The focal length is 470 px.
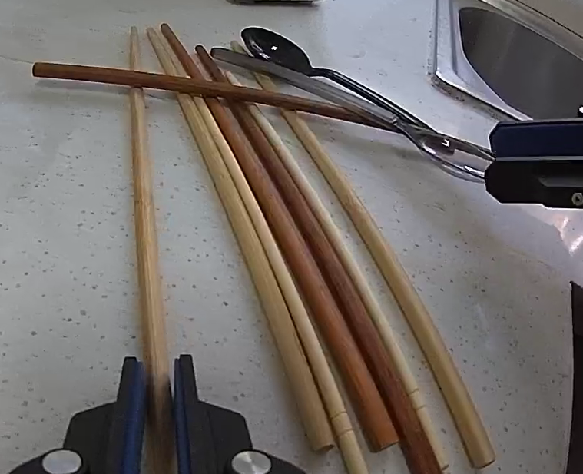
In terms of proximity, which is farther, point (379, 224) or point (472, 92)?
point (472, 92)

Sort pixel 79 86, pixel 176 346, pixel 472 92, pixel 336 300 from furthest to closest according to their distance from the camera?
pixel 472 92 → pixel 79 86 → pixel 336 300 → pixel 176 346

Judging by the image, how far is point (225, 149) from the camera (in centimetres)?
19.0

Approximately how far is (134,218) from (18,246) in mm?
43

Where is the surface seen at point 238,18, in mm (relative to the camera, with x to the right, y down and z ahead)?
(-28, -147, 292)

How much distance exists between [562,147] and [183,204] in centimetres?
15.7

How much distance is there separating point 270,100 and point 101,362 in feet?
0.470

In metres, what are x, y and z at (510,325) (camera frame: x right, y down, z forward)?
(0.090, 0.033, 0.173)

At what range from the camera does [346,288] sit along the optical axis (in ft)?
0.519

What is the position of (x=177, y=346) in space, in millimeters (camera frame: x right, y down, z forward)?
(-34, 33, 135)

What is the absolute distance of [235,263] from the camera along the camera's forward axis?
16.0 centimetres

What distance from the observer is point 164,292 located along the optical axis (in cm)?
14.6

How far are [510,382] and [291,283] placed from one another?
3.59 inches

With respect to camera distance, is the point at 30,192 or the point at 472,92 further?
the point at 472,92

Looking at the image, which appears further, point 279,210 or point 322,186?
point 322,186

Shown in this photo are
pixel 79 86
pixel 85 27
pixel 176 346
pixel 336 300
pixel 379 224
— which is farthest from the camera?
pixel 85 27

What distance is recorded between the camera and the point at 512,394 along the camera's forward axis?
153mm

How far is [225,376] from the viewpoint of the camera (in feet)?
0.437

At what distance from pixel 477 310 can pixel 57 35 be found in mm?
266

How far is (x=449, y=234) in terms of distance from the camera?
196mm

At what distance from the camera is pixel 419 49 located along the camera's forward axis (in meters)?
0.322

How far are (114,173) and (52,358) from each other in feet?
0.267

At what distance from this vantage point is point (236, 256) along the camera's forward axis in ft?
0.532
